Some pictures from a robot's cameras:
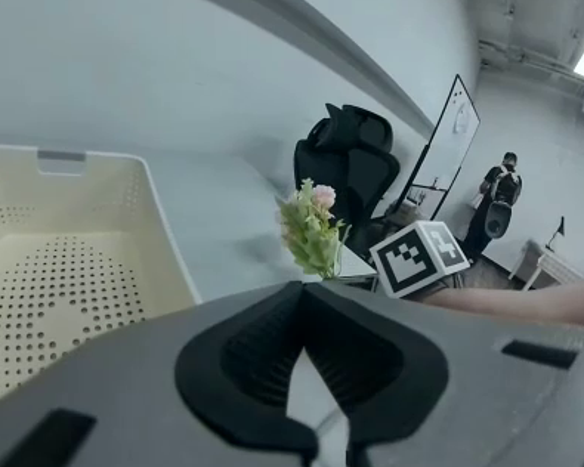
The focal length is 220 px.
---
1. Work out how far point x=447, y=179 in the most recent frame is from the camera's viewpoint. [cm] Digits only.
199.5
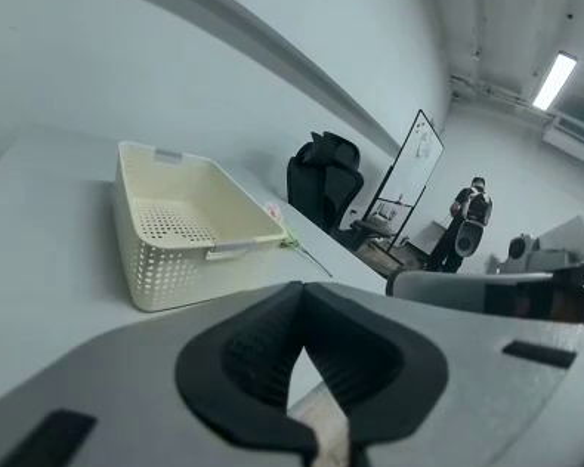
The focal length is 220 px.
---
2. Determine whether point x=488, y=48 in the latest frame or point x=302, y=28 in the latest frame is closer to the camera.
point x=302, y=28 in the latest frame
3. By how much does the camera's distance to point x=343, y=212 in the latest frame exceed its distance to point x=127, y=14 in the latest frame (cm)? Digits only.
93.7
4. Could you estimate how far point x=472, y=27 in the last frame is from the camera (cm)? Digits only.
127.3
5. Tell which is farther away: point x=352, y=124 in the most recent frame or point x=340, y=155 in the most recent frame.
point x=352, y=124 in the most recent frame
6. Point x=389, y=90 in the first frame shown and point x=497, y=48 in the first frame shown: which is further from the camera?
point x=497, y=48 in the first frame shown
